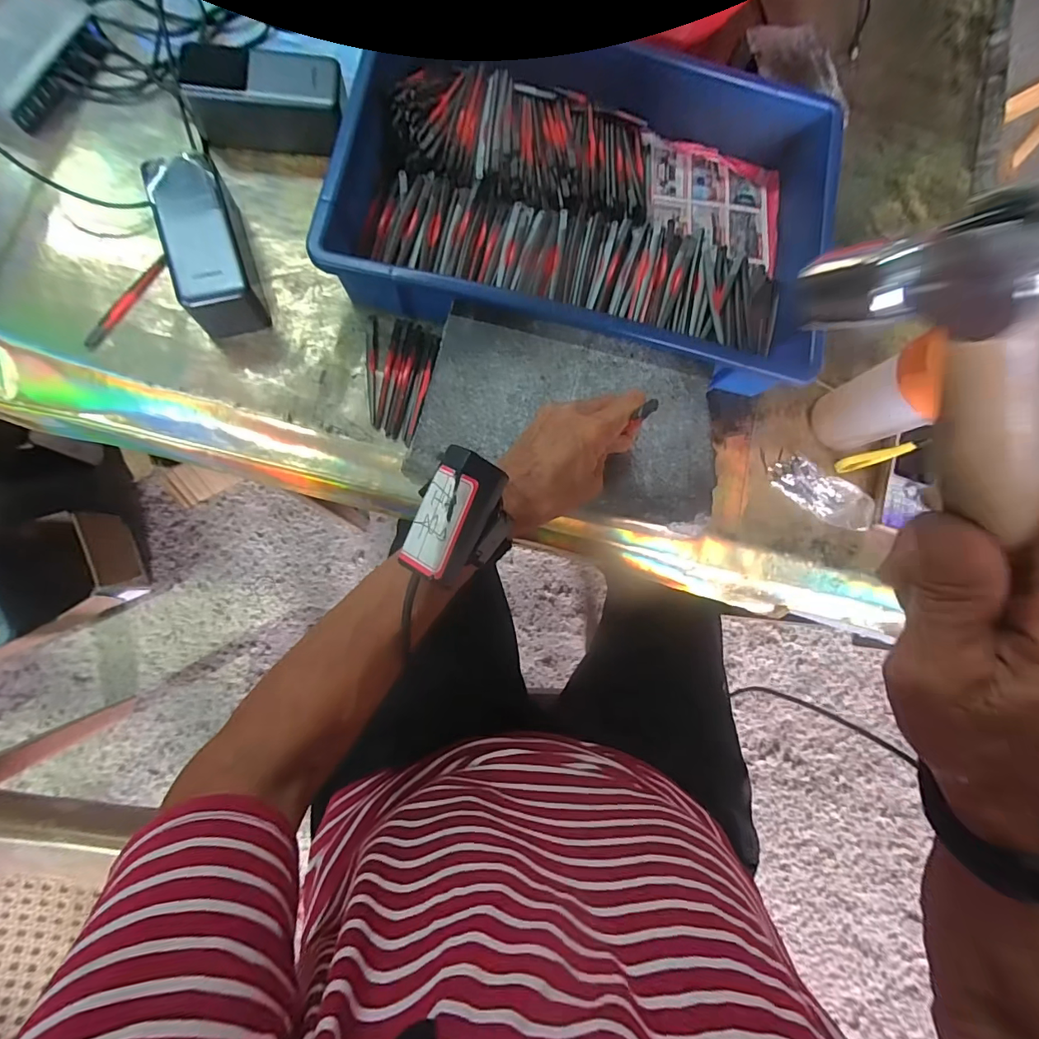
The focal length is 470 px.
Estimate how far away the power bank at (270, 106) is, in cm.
41.4
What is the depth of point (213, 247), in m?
0.362
